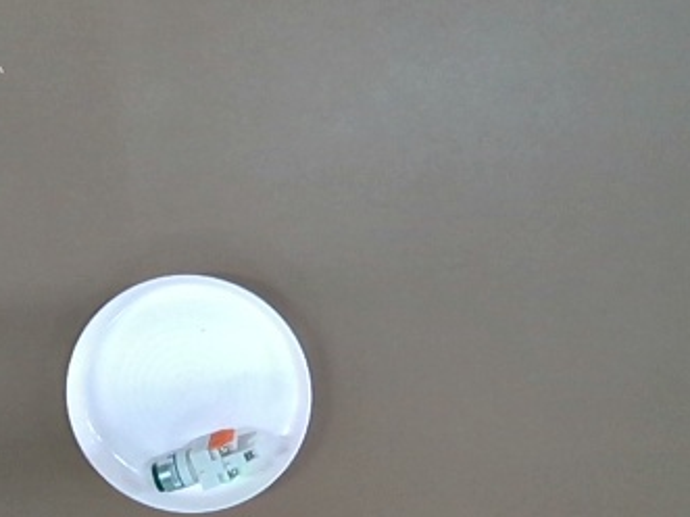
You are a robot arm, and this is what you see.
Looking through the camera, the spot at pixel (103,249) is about 60 cm away.
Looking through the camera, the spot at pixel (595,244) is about 62 cm away.
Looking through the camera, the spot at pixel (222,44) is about 59 cm away.
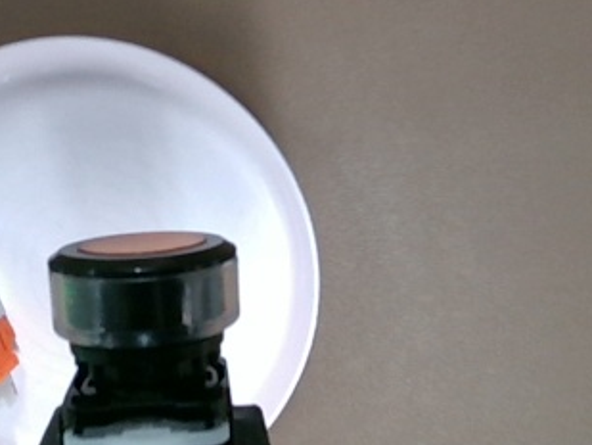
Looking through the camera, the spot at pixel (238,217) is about 29 cm away.
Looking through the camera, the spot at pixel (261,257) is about 29 cm away.
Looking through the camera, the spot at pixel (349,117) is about 29 cm away.
